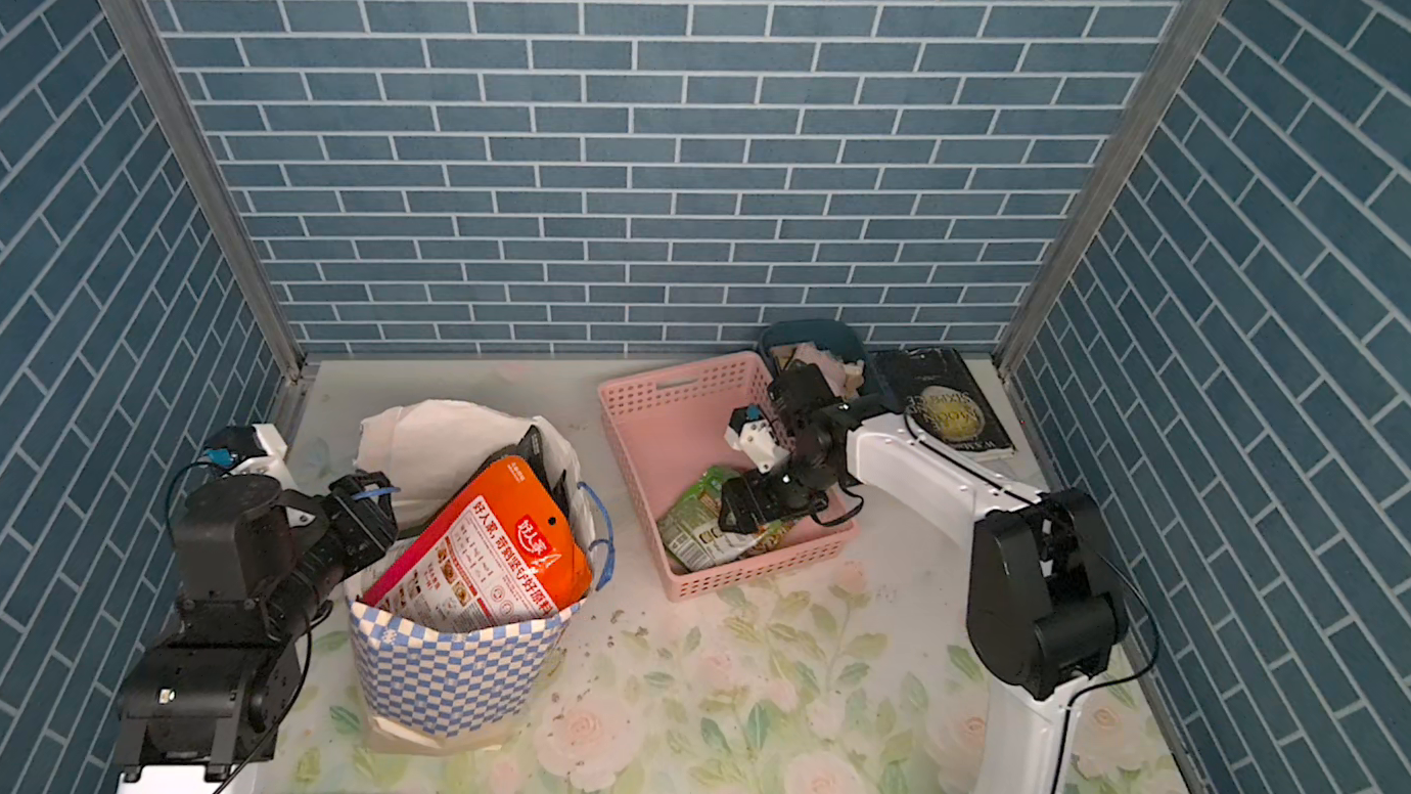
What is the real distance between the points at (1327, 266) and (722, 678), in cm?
73.5
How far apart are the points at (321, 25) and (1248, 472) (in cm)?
114.0
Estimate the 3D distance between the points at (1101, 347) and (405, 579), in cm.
96.9
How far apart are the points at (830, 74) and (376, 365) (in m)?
0.80
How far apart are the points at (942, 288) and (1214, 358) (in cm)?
39.3
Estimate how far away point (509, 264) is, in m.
1.13
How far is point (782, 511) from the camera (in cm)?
86.7
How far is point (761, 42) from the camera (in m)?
0.89
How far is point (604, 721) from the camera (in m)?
0.87
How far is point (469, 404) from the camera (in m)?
0.81
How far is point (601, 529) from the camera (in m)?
0.75
